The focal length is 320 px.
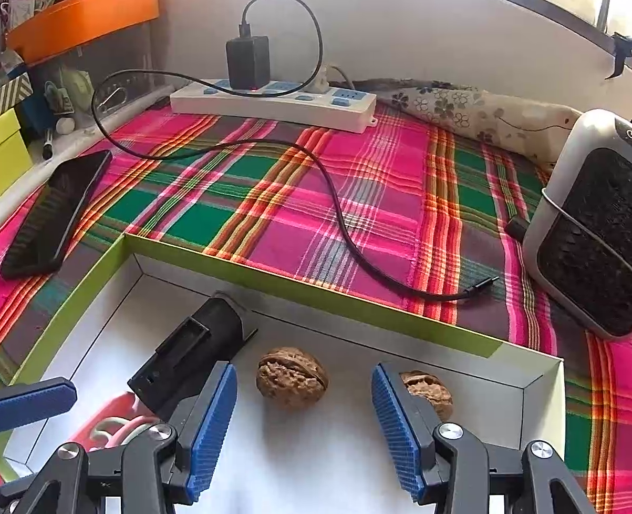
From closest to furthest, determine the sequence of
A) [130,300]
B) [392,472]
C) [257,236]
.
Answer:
[392,472]
[130,300]
[257,236]

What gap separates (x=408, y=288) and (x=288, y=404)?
98 mm

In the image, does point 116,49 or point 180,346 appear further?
point 116,49

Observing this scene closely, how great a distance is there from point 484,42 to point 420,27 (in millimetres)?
83

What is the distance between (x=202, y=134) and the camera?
0.318 metres

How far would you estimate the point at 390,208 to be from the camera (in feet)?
0.773

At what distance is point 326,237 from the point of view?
20.8cm

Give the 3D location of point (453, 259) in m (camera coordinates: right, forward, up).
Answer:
(0.092, 0.204, 0.000)

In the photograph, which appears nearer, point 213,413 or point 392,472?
point 213,413

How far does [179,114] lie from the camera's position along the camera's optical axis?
1.205ft

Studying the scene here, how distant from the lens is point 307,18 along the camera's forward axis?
1.167ft

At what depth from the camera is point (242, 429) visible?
0.410 feet

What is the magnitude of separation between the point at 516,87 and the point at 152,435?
474 millimetres

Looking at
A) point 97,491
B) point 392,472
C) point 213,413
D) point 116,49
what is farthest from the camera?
point 116,49

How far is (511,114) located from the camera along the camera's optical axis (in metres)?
0.289

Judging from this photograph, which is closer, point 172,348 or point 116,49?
point 172,348

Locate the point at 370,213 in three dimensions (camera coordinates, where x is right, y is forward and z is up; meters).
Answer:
(0.039, 0.230, 0.031)

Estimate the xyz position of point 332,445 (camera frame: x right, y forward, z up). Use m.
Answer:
(0.008, 0.122, -0.080)

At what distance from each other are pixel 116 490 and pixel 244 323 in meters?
0.096

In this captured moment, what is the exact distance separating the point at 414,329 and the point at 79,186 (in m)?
0.296

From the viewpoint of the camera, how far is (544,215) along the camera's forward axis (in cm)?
16.7

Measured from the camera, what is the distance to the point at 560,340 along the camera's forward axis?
6.37 inches

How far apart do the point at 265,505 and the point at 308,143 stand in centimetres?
28.9
